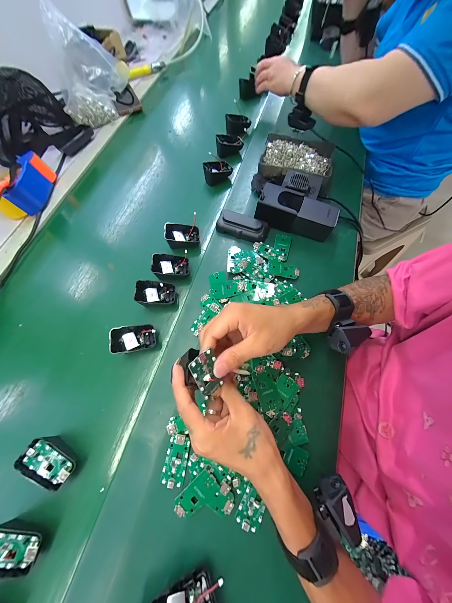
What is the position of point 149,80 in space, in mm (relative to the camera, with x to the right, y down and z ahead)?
(-270, -779, 734)

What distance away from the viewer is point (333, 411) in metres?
0.319

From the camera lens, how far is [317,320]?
11.10 inches

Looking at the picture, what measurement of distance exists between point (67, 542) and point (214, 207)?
2.021 ft

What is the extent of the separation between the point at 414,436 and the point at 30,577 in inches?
21.17

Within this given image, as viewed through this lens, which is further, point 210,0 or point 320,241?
point 210,0

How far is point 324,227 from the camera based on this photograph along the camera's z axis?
1.329 feet

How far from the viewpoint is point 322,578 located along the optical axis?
0.656ft

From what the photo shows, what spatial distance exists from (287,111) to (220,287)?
497mm

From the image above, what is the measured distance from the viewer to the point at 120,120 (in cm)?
64.9

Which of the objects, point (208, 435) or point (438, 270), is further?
point (438, 270)

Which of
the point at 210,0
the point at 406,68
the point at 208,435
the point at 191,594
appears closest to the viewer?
the point at 208,435

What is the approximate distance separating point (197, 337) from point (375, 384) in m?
0.328

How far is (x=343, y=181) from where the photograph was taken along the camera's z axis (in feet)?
1.943

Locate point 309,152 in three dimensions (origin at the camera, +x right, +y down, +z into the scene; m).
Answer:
(0.198, -0.353, 0.494)

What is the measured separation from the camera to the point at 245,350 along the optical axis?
234 millimetres

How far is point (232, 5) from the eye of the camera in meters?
1.064

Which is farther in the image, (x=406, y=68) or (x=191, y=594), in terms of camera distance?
(x=406, y=68)

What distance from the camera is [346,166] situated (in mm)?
550

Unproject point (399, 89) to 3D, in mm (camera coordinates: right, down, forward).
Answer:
(399, -489, 479)

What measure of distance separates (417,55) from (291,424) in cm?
74.4

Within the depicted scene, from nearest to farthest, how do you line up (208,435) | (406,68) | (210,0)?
1. (208,435)
2. (406,68)
3. (210,0)

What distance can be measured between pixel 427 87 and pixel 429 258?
539mm
